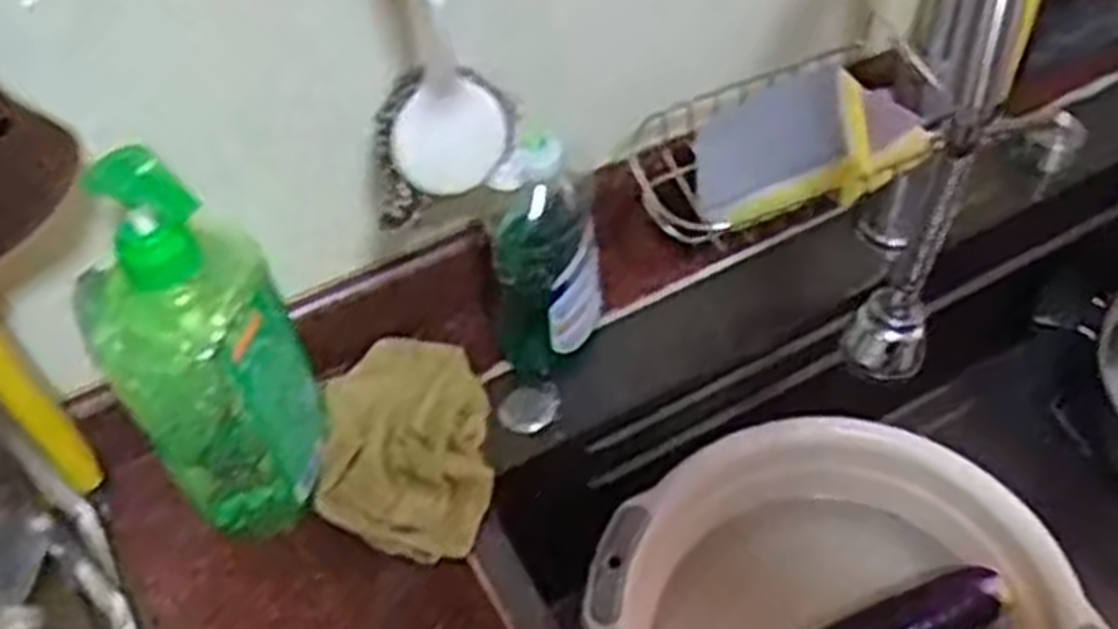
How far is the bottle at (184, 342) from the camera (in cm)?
57.4
